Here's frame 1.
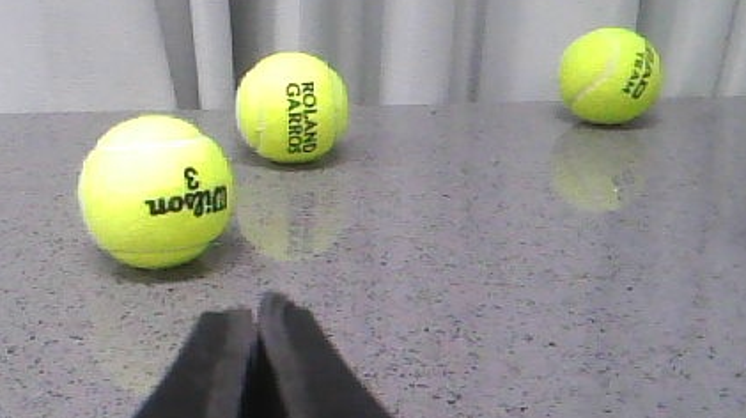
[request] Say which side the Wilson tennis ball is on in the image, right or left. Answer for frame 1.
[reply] Left
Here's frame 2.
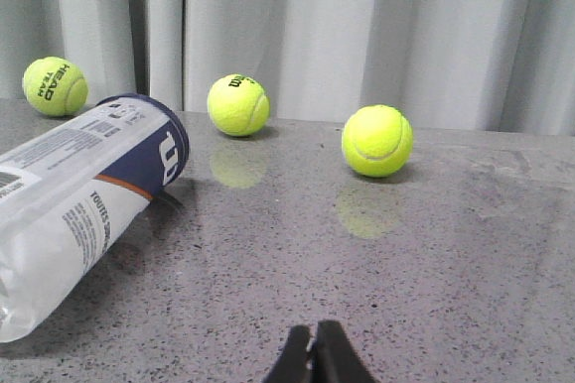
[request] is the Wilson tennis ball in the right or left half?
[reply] Right
